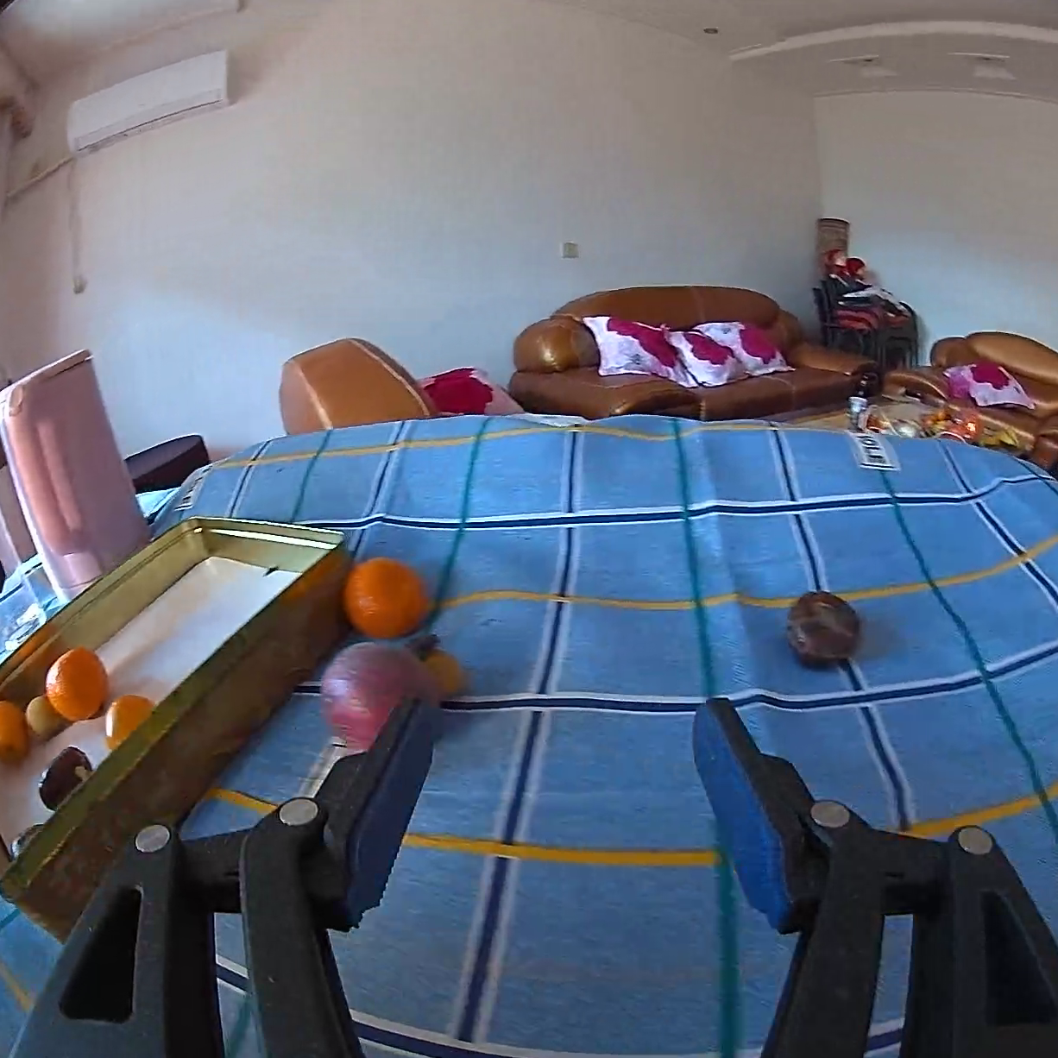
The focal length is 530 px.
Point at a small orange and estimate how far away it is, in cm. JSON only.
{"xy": [383, 593], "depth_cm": 28.1}
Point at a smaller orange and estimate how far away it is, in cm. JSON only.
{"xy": [129, 709], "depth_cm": 19.3}
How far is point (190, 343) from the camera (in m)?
1.824
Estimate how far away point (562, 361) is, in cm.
241.3
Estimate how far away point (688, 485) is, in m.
0.358
